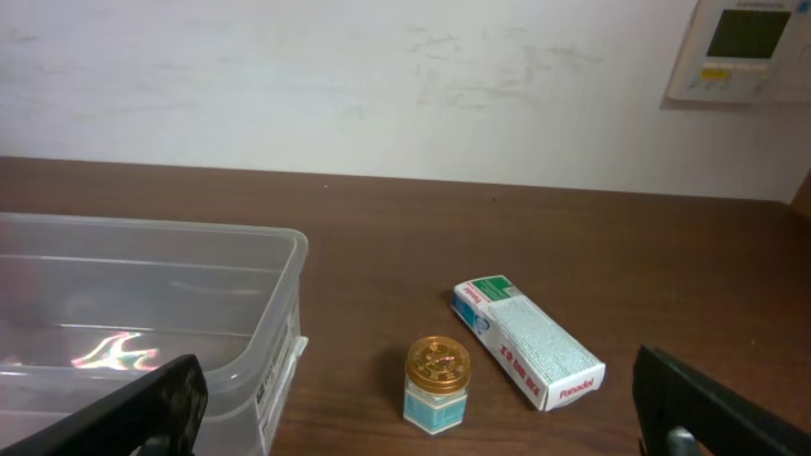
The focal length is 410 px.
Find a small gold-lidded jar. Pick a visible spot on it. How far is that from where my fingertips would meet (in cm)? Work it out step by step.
Where the fingertips would meet: pixel (400, 377), depth ≈ 9.5 cm
Small gold-lidded jar: pixel (437, 362), depth ≈ 25.0 cm
Forward = object depth - fingertip depth = 25.0 - 9.5 = 15.5 cm
Right of the fingertips ≈ 2.2 cm
Down from the fingertips ≈ 4.8 cm
Straight-line distance = √(forward² + right² + down²) = √(15.5² + 2.2² + 4.8²) = 16.4 cm
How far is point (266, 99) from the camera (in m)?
0.575
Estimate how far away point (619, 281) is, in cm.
42.2
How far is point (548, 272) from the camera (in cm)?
43.0
